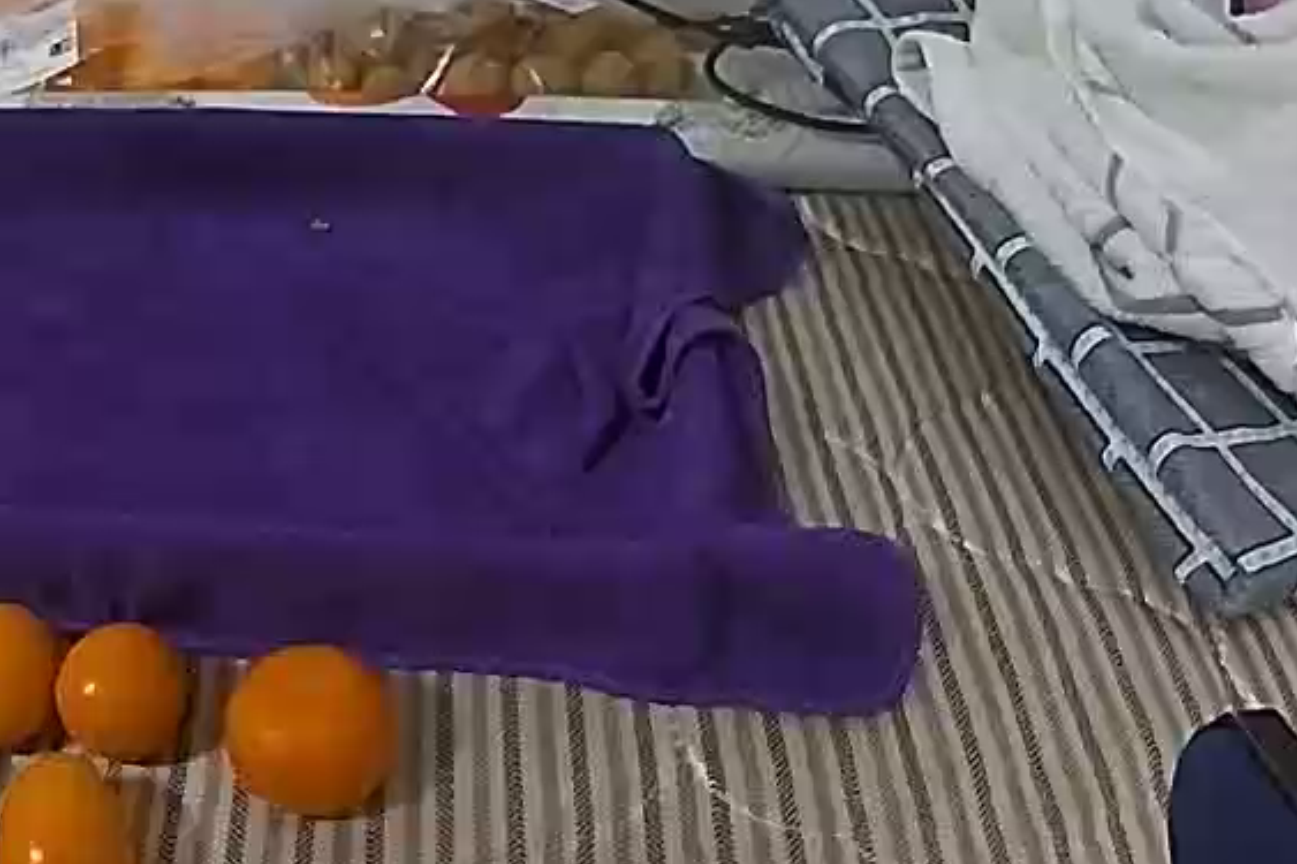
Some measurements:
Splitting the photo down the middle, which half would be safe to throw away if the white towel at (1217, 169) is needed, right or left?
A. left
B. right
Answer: A. left
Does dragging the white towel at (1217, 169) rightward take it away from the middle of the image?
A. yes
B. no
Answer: A. yes
